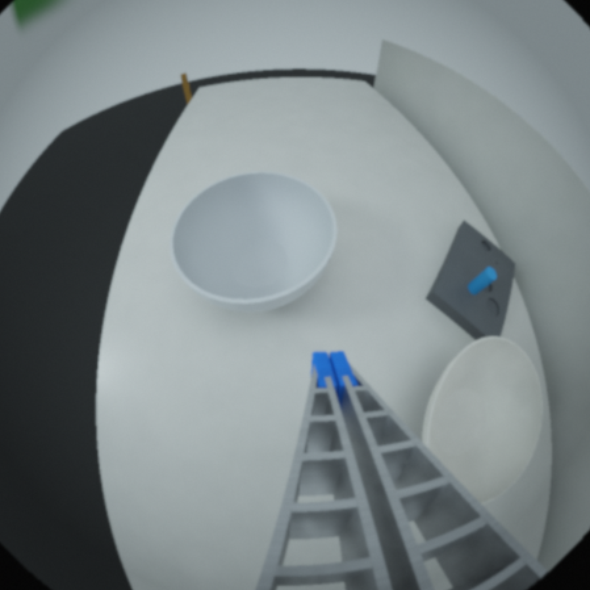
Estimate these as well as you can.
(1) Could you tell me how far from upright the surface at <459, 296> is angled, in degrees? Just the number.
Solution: 90
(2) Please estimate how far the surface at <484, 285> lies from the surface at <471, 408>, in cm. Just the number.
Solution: 16
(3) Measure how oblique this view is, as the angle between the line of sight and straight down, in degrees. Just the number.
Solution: 24
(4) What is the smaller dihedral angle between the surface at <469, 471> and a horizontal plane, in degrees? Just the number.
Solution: 46
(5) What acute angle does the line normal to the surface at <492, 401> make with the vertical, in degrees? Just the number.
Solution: 42
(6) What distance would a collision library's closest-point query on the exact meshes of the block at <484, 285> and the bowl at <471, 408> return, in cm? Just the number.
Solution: 4
